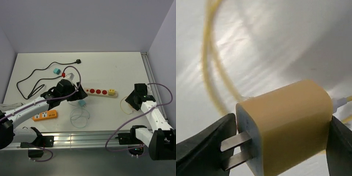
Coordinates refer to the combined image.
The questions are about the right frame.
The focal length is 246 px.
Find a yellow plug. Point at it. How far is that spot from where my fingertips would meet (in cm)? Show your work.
Where the fingertips would meet: pixel (279, 120), depth ~ 14.9 cm
Yellow plug: pixel (289, 129), depth ~ 11.2 cm
Forward = object depth - fingertip depth = 11.2 - 14.9 = -3.7 cm
Right of the fingertips ~ 0.6 cm
Down from the fingertips ~ -0.1 cm
Distance = sqrt(forward**2 + right**2 + down**2) = sqrt((-3.7)**2 + 0.6**2 + (-0.1)**2) = 3.7 cm
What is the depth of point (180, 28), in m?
0.184
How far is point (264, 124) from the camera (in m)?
0.106
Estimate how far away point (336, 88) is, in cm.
17.7
